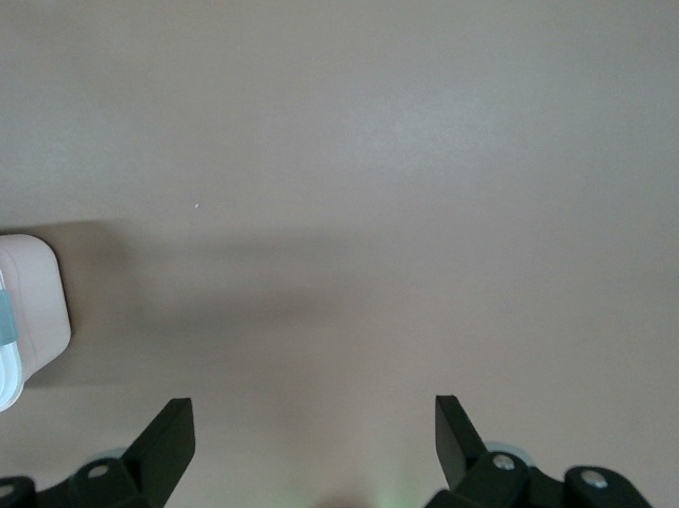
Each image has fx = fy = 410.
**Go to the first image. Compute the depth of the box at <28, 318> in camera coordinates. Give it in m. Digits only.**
0.529

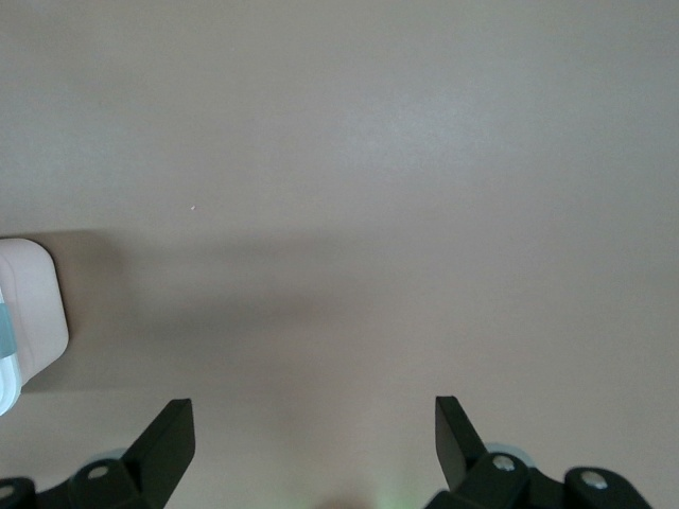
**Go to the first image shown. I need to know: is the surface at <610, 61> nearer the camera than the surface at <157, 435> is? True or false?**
False

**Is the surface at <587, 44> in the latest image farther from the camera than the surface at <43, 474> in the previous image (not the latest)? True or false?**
False

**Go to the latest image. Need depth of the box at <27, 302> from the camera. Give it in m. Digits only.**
0.537

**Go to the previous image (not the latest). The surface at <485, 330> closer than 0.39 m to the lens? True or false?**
False

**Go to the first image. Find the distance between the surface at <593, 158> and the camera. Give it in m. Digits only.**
0.565

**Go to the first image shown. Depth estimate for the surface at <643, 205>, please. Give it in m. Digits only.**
0.575

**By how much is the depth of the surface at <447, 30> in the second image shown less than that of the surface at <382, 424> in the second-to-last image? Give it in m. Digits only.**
0.122

